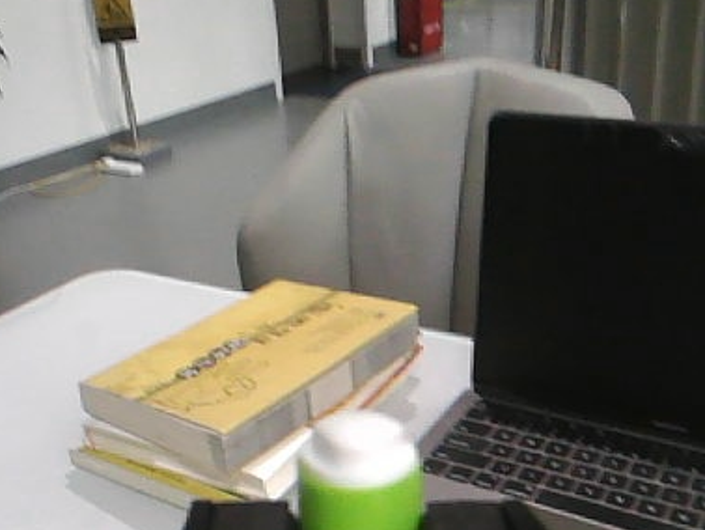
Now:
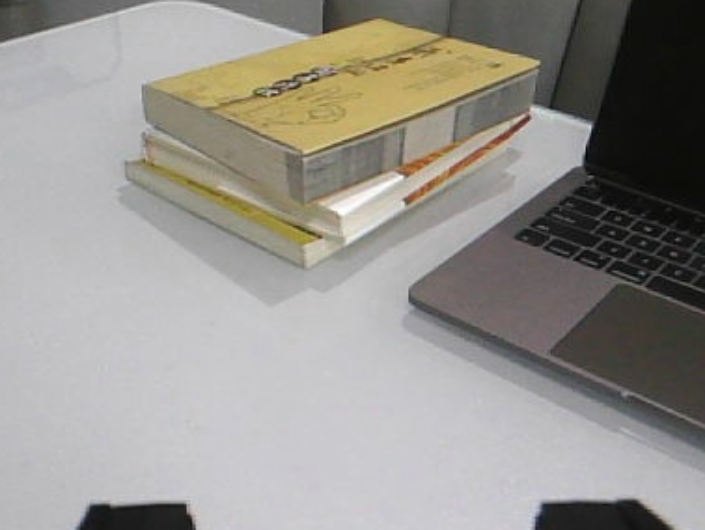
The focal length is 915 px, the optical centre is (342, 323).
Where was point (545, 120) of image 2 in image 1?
[437, 343]
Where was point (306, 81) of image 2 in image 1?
[221, 356]
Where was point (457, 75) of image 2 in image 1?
[349, 330]
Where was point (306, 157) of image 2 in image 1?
[225, 436]
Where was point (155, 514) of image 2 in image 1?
on the gripper
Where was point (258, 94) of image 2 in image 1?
[179, 376]
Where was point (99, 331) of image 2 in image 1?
out of view
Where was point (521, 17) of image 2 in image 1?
[412, 236]
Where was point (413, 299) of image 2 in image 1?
out of view
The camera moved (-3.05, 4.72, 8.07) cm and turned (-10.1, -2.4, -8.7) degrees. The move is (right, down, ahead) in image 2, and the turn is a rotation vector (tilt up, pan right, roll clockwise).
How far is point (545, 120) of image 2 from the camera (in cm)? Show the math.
In image 1: (437, 343)
Lens distortion: small
With the camera's turn undone = (437, 343) rotated by (10.1, 2.4, 8.7) degrees = (485, 198)
Shift in y = 198 − 120 = 78 px
Pixels from centre = 198 − 323 = -125 px
Depth = (focal length × move down − pixels from centre × move ahead) ÷ shift = (915 × 4.72 − (-125) × 8.07) ÷ 78 = (4318.8 − (-1008.75)) ÷ 78 = 5327.55 ÷ 78 = 68.3 cm
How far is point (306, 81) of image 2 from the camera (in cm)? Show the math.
In image 1: (221, 356)
Lens distortion: small
With the camera's turn undone = (221, 356) rotated by (10.1, 2.4, 8.7) degrees = (267, 179)
Shift in y = 179 − 81 = 98 px
Pixels from centre = 179 − 323 = -144 px
Depth = (focal length × move down − pixels from centre × move ahead) ÷ shift = (915 × 4.72 − (-144) × 8.07) ÷ 98 = (4318.8 − (-1162.08)) ÷ 98 = 5480.88 ÷ 98 = 55.9 cm
